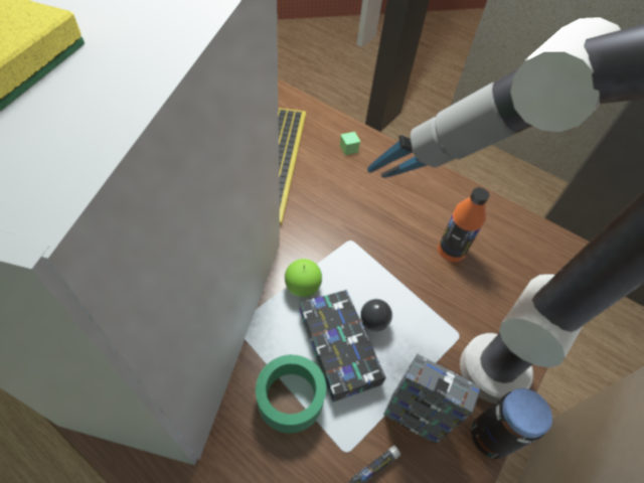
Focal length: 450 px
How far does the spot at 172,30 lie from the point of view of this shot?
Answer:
approx. 37.0 cm
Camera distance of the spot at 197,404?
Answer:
approx. 57.6 cm
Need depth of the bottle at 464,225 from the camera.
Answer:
approx. 80.7 cm
